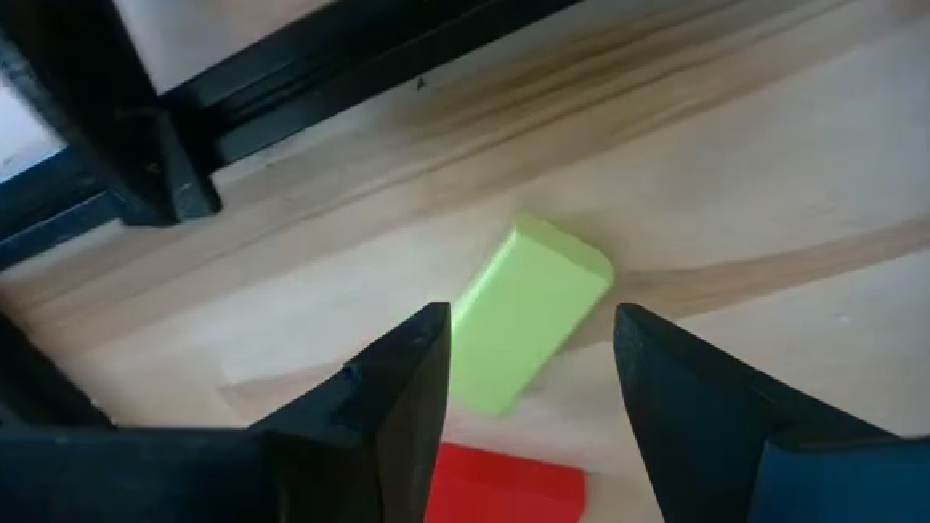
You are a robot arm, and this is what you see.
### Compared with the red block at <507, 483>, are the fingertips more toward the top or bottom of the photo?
top

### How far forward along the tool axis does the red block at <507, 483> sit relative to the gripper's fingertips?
4.3 cm

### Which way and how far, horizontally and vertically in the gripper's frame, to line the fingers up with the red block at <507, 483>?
0.6 cm to the left, then 8.5 cm down

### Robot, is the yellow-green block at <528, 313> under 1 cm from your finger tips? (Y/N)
N

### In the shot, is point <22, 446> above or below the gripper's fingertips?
below

